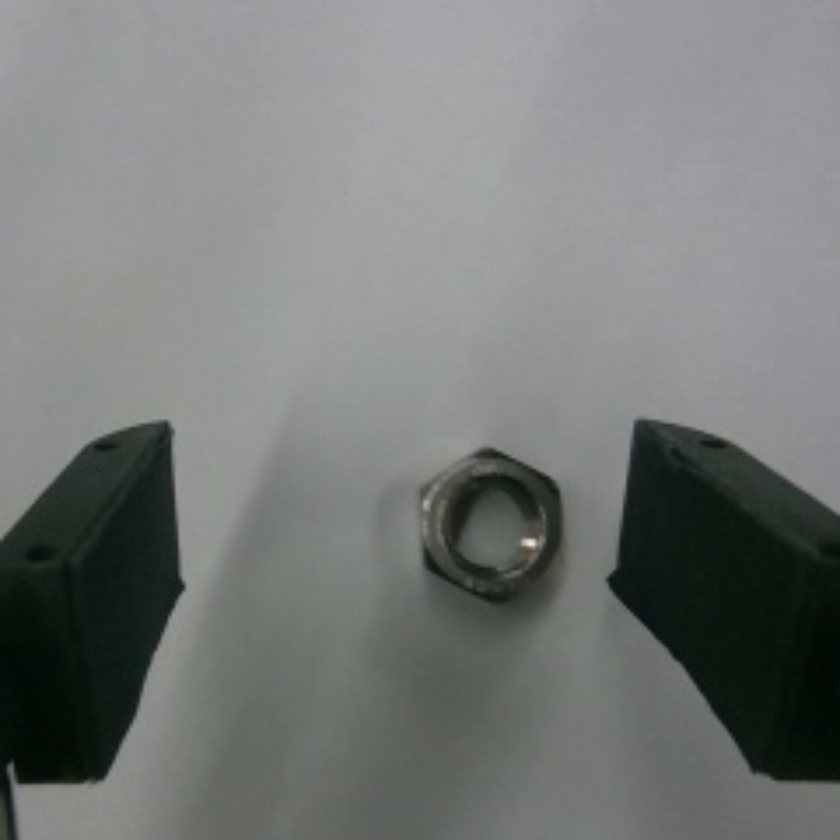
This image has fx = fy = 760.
the shiny steel hex nut @ (484, 470), width
Reply in plain English.

It's about 2 centimetres across.

What's the range from the camera to the shiny steel hex nut @ (484, 470)? Reply in plain English.

Estimated at 12 centimetres.

